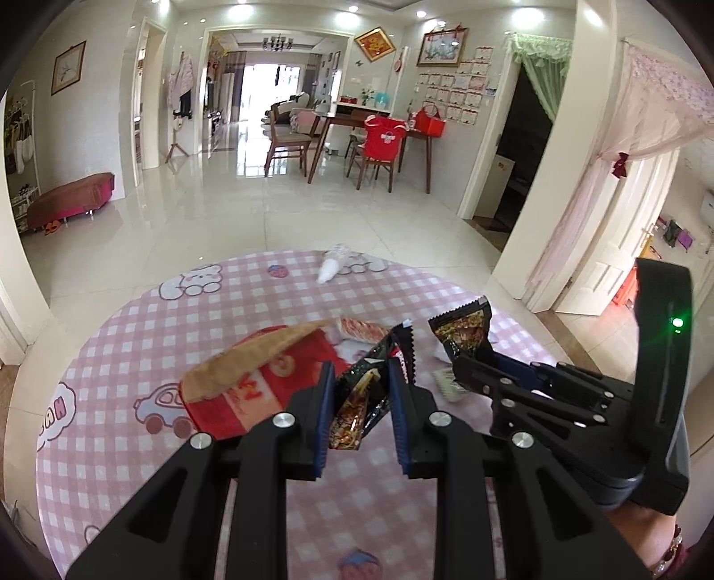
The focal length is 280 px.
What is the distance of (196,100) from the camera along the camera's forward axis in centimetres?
255.4

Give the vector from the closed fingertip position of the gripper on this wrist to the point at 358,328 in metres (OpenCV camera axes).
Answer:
(-0.001, -0.009, 0.122)

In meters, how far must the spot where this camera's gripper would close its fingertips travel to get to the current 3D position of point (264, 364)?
0.062

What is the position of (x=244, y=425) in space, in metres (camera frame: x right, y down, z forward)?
(-0.065, 0.071, 0.133)

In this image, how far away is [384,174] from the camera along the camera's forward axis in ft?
10.600

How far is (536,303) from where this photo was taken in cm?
155.8

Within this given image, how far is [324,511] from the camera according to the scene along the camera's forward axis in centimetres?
13.4

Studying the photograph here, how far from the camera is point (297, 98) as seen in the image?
3997 millimetres

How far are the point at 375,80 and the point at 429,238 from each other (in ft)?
10.371

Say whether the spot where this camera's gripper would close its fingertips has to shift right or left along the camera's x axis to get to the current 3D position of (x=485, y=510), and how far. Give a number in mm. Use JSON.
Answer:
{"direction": "right", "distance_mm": 27}

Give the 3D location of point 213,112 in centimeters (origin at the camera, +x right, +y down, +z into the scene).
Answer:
(-254.8, -326.7, 346.9)

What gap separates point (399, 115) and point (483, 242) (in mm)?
2462

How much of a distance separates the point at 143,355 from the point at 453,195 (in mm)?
2969

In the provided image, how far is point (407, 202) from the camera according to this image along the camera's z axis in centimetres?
264.3

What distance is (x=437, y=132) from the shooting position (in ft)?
8.541

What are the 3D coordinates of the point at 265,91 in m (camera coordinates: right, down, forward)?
(-1.776, -3.921, 3.859)

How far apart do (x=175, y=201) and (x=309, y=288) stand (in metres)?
2.380

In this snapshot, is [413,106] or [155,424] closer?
[155,424]

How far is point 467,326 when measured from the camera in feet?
0.632

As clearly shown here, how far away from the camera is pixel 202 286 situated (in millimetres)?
261

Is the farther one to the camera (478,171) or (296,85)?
(296,85)

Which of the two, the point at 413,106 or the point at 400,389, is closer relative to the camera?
the point at 400,389

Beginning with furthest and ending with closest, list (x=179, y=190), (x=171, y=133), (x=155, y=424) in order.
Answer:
(x=171, y=133), (x=179, y=190), (x=155, y=424)

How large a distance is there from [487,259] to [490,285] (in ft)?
1.350

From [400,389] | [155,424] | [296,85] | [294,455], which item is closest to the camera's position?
[294,455]

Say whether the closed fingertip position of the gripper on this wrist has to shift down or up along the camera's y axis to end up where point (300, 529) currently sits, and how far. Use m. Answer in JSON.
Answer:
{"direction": "down", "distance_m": 0.106}

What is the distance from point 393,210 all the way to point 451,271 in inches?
36.16
